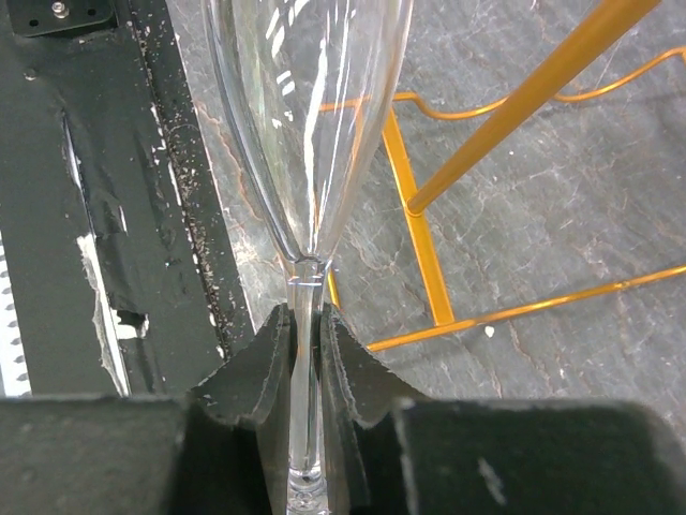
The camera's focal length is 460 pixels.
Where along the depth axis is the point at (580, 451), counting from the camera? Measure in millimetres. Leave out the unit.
33

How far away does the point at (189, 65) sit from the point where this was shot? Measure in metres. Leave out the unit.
0.334

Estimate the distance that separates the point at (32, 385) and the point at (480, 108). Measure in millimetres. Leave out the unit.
357

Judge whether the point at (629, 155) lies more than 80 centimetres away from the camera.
No

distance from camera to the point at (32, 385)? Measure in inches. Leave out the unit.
10.2

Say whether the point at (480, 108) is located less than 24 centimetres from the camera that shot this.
No

